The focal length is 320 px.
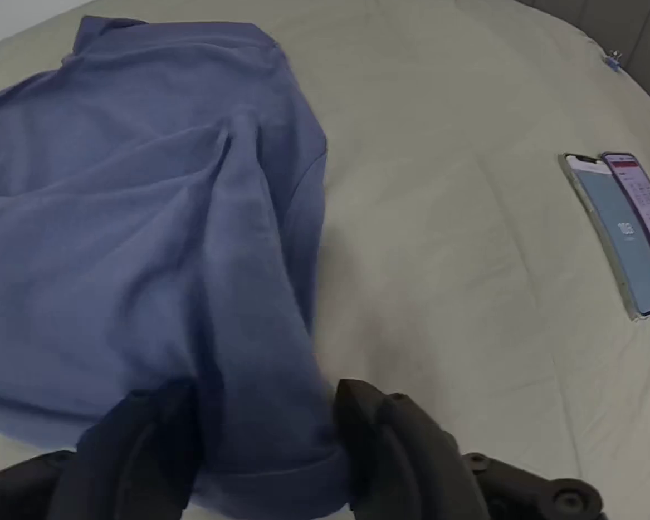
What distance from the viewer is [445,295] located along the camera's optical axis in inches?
5.47

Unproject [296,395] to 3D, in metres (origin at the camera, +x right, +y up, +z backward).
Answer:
(-0.012, -0.064, -0.142)

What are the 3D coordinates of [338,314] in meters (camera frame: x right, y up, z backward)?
(0.006, -0.023, -0.131)

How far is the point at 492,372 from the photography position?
12.3 cm

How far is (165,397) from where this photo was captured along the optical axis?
117 millimetres

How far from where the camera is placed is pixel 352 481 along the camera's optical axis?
12.5cm

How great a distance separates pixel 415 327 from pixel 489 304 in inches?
1.60

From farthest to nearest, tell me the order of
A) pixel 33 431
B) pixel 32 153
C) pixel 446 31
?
pixel 446 31, pixel 32 153, pixel 33 431

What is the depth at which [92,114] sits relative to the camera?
0.789 ft

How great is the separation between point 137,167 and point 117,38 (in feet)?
0.808

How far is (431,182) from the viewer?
0.171 metres

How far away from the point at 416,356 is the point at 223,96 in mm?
266

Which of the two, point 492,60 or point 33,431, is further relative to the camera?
point 492,60

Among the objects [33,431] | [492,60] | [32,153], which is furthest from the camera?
[492,60]

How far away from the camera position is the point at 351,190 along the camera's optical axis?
0.534 ft

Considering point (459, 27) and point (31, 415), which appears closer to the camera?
point (31, 415)

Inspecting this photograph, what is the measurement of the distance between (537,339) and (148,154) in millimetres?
280

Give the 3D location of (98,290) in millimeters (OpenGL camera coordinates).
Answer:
(-142, -21, -165)

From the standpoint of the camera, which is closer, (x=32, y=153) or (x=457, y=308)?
(x=457, y=308)

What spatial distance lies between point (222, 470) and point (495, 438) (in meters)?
0.124

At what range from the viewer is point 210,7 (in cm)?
31.4

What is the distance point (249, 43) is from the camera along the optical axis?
0.992 ft

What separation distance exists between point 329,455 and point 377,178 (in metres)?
0.142
